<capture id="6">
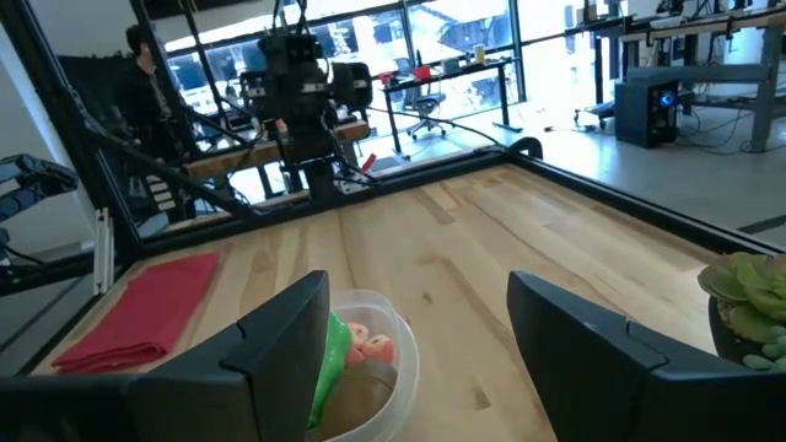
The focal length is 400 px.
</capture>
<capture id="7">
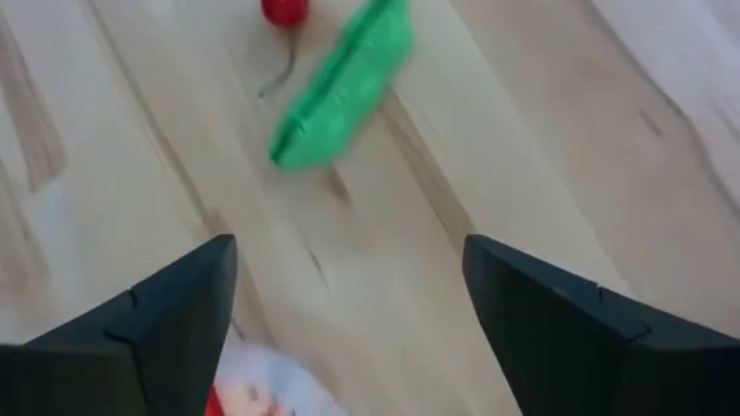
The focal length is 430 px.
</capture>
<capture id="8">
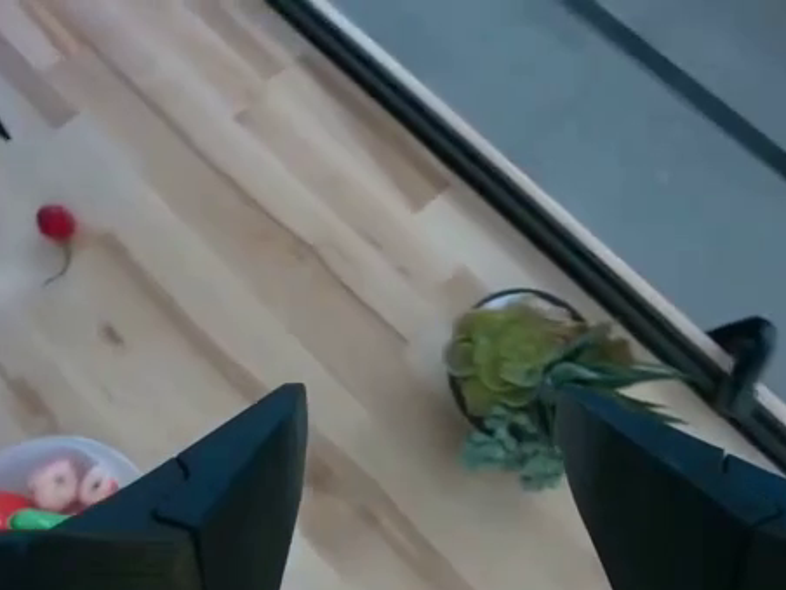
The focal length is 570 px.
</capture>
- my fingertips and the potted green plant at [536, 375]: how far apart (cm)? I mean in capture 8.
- 24.2 cm in a straight line.
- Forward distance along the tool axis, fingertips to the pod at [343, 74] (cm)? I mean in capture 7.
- About 9.9 cm.
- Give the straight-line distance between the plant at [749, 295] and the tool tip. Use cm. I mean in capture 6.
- About 23.0 cm straight-line.
